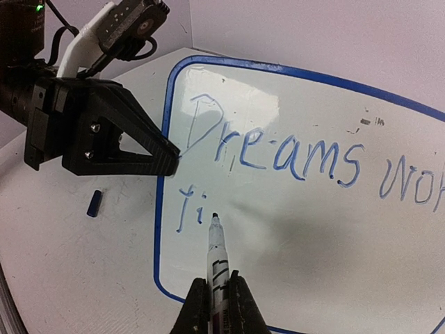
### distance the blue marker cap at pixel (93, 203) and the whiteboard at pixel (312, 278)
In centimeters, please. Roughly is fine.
Roughly 29 cm

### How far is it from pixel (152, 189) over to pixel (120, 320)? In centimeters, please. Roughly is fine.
Roughly 18 cm

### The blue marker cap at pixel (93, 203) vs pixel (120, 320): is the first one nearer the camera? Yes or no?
No

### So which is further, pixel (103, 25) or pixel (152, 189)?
Pixel (152, 189)

